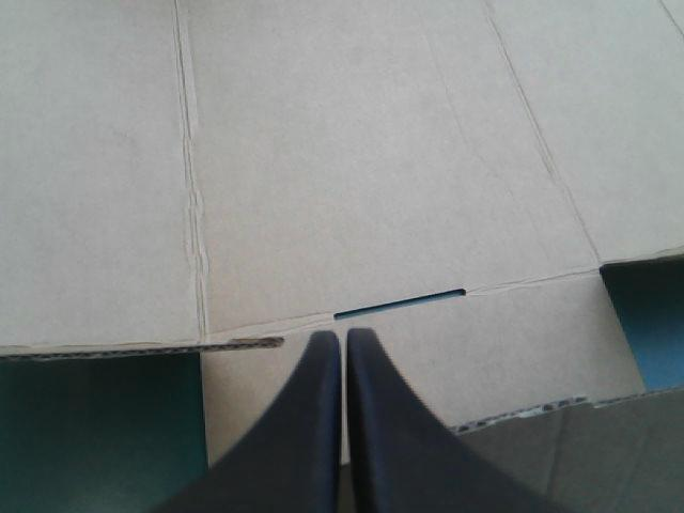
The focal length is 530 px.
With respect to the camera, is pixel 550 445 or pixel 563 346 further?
pixel 563 346

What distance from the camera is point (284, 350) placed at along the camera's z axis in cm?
23.0

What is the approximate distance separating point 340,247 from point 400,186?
44 millimetres

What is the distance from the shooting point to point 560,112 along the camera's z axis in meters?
0.274

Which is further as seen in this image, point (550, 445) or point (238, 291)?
point (238, 291)

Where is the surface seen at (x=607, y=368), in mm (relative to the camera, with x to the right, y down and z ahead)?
(112, 58, 222)

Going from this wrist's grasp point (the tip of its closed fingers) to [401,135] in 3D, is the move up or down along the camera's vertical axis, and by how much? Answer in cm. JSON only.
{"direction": "up", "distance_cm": 8.1}

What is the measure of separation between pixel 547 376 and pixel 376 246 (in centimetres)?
9.1

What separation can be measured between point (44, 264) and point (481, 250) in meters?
0.204

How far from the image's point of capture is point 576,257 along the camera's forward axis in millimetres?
242

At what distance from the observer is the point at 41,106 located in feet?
0.936

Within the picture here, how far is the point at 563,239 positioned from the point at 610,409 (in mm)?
125

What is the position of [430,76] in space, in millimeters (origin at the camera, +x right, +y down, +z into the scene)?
(50, -83, 287)

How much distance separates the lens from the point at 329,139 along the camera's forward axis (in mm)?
274

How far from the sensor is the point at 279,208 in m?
0.259

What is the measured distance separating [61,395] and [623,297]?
0.245 m

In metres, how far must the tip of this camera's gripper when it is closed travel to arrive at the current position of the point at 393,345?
0.113

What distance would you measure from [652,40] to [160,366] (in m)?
0.301

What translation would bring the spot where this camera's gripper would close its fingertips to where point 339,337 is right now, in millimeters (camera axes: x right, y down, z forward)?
(-1, 13, 101)

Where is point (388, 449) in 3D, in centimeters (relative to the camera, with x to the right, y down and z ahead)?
(0.7, 3.0, 7.2)

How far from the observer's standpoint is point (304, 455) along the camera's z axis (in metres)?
0.071

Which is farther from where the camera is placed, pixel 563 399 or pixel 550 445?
pixel 563 399

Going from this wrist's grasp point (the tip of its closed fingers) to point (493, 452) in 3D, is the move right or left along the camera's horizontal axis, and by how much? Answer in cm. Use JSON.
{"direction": "right", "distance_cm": 3.8}

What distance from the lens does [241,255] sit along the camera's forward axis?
24.9 cm

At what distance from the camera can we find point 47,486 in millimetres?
212
